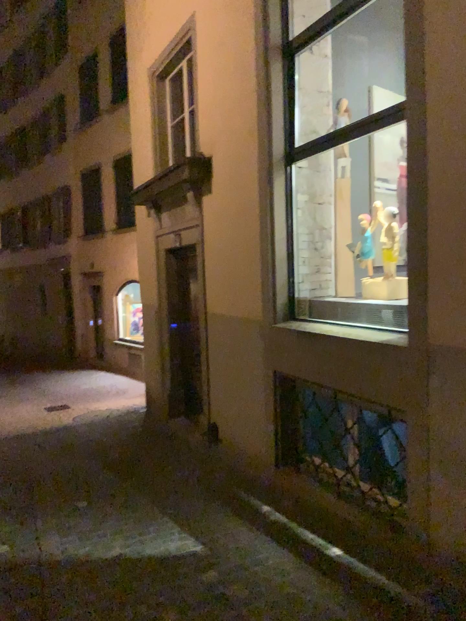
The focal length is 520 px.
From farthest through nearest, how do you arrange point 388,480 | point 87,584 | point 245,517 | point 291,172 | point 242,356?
point 242,356 > point 291,172 > point 245,517 > point 388,480 > point 87,584

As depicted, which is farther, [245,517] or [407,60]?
[245,517]

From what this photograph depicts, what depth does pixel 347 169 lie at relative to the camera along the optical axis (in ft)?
14.7

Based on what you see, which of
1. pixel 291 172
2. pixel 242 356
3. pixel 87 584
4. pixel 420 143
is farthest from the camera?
pixel 242 356

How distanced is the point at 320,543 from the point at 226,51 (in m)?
4.00

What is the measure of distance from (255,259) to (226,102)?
1441 millimetres

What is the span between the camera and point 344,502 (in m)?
3.71

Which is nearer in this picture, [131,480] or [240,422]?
[131,480]

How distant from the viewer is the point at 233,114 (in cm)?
458

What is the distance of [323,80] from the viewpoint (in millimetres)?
4590

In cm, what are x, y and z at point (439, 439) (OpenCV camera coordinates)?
(109, 71, 272)

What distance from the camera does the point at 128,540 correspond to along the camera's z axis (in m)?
3.47

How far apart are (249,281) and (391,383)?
6.21ft

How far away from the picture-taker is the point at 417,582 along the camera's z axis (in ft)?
8.98

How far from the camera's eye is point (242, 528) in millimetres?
3539

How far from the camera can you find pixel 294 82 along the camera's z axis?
4.23 meters

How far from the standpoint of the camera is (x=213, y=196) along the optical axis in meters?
4.96

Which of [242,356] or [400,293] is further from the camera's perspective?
[242,356]

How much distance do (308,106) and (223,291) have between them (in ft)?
6.02

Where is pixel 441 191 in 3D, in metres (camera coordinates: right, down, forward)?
(1.06, -0.57, 2.62)

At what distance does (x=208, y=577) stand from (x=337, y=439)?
4.57 feet

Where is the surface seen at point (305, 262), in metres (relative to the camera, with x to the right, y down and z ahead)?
(0.67, -0.38, 4.70)

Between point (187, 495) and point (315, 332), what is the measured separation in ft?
5.74
